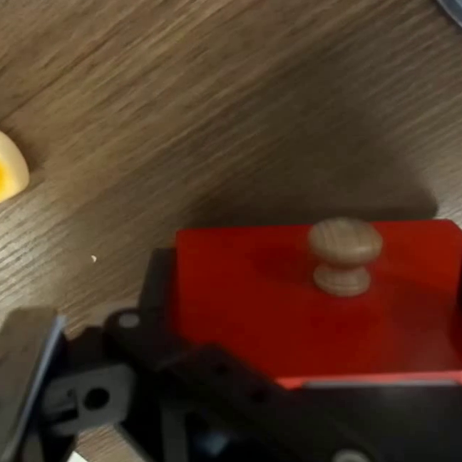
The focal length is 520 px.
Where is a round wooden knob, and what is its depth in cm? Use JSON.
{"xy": [345, 239], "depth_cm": 16.6}
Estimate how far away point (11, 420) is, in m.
0.084
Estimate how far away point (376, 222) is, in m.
0.231
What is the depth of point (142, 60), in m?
0.203
